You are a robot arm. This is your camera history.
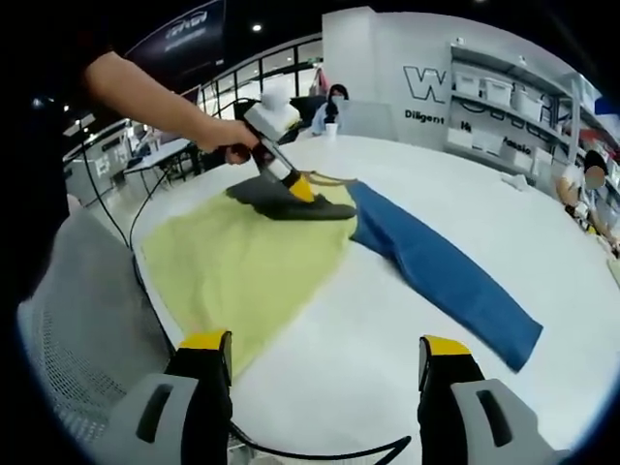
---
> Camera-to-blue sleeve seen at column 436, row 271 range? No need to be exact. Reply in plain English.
Somewhere near 22cm.
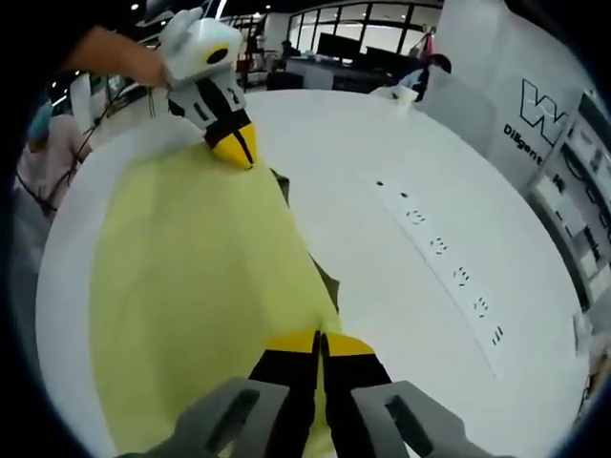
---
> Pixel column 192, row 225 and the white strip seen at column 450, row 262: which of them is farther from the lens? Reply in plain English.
The white strip seen at column 450, row 262 is more distant.
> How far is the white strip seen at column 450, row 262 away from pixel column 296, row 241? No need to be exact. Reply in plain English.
Around 16cm.
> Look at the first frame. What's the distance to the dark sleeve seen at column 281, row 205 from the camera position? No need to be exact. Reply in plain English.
Estimated at 35cm.
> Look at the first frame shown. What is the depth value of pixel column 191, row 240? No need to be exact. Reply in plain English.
The camera is 29cm from pixel column 191, row 240.
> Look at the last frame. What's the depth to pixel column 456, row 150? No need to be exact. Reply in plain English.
Its depth is about 42cm.
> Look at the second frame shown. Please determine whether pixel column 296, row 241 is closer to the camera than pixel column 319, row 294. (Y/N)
N.
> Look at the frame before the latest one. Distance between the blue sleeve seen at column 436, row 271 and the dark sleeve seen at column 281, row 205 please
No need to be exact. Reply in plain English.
The distance is about 27cm.
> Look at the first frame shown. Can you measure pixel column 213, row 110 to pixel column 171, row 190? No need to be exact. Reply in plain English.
Straight line: 586cm.
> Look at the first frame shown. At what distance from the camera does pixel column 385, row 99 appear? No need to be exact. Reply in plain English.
Maybe 213cm.
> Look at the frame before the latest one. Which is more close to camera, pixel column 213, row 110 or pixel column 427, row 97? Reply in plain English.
Looks like pixel column 427, row 97.
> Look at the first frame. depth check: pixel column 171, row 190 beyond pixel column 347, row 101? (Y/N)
N.
